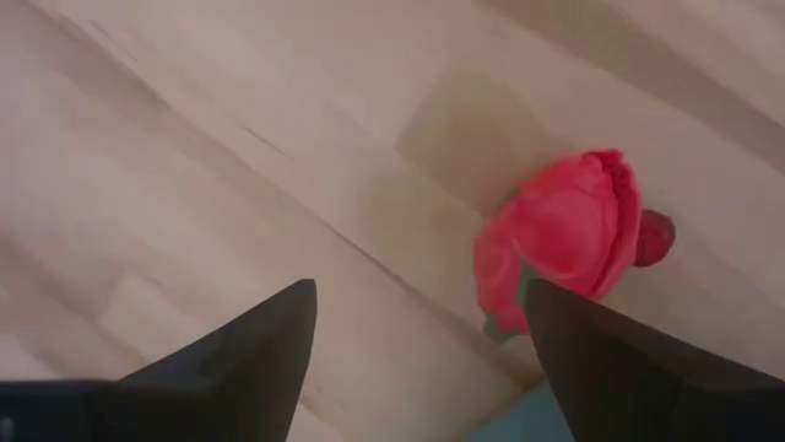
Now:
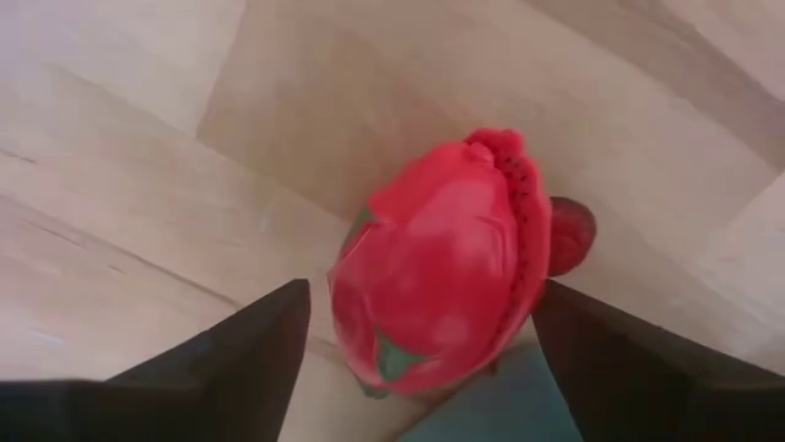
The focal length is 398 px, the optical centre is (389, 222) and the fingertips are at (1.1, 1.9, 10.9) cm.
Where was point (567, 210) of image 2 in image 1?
[651, 215]
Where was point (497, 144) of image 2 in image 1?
[604, 157]
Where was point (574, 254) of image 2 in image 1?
[657, 249]
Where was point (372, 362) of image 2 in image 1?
[512, 289]
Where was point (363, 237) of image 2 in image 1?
[513, 205]
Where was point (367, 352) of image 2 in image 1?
[508, 281]
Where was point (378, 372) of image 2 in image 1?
[514, 300]
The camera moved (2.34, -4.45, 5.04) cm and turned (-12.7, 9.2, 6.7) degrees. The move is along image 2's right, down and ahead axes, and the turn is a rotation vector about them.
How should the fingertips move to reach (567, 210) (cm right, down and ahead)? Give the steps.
Same point in image 1: (651, 215)
Lens distortion: small
Without the rotation = (651, 215) rotated by (12.7, -9.2, -6.7) degrees = (567, 104)
Shift in y = 104 - 210 = -106 px
Pixels from centre = 104 - 222 = -118 px
Depth = (focal length · move down - pixels from centre · move ahead) / shift = (398 · (-4.45) - (-118) · 5.04) / (-106) = (-1771.1 - (-594.72)) / (-106) = -1176.38 / (-106) = 11.1 cm
Right of the camera = (x - centre x) · depth / focal length = (567 - 389) · 11.1 / 398 = 5.0 cm
Down from the camera = (y - centre y) · depth / focal length = (210 - 222) · 11.1 / 398 = -0.3 cm
From the fingertips = (right, down, depth) - fingertips = (5.0, -0.3, 11.1) - (1.1, 1.9, 10.9) = (3.9, -2.2, 0.2) cm
Would closing now pinch that exact spot? no
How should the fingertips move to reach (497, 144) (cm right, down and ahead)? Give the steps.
Same point in image 1: (604, 157)
Lens distortion: small
Without the rotation = (604, 157) rotated by (12.7, -9.2, -6.7) degrees = (525, 48)
Shift in y = 48 - 144 = -96 px
Pixels from centre = 48 - 222 = -174 px
Depth = (focal length · move down - pixels from centre · move ahead) / shift = (398 · (-4.45) - (-174) · 5.04) / (-96) = (-1771.1 - (-876.96)) / (-96) = -894.14 / (-96) = 9.3 cm
Right of the camera = (x - centre x) · depth / focal length = (497 - 389) · 9.3 / 398 = 2.5 cm
Down from the camera = (y - centre y) · depth / focal length = (144 - 222) · 9.3 / 398 = -1.8 cm
From the fingertips = (right, down, depth) - fingertips = (2.5, -1.8, 9.3) - (1.1, 1.9, 10.9) = (1.4, -3.7, -1.6) cm
Would closing now pinch that exact spot? no
